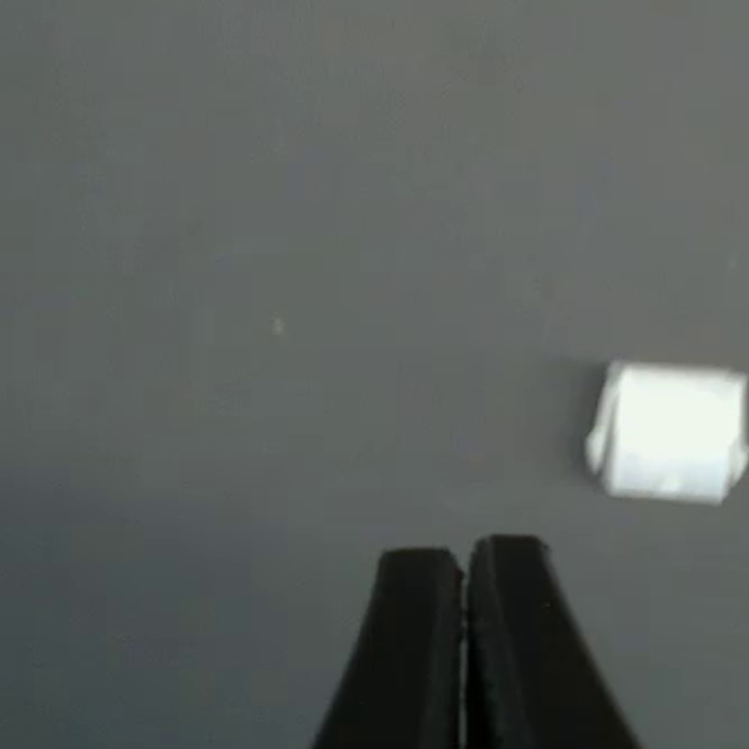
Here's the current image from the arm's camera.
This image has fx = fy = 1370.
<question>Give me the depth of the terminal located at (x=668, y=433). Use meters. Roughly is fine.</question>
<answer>approx. 0.27 meters</answer>
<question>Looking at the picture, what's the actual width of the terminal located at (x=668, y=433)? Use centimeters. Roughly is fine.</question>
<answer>approx. 3 centimeters</answer>
